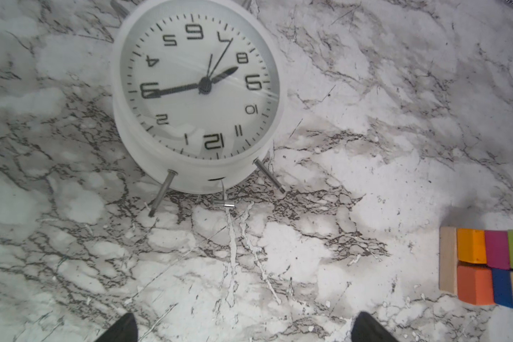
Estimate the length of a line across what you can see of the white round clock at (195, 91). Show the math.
Actual size ≈ 9.7 cm
Edges: (113, 98), (284, 85)
Apparent size = √((284 − 113)² + (98 − 85)²) = 171 px
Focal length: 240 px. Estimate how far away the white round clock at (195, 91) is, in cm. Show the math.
Distance = focal length × actual size ÷ apparent size = 240 × 9.7 ÷ 171 = 13.6 cm
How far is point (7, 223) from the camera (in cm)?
15.1
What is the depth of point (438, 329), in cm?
23.2
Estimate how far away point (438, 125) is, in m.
0.253
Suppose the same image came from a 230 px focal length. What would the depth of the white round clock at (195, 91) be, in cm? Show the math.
Distance = focal length × actual size ÷ apparent size = 230 × 9.7 ÷ 171 = 13.0 cm
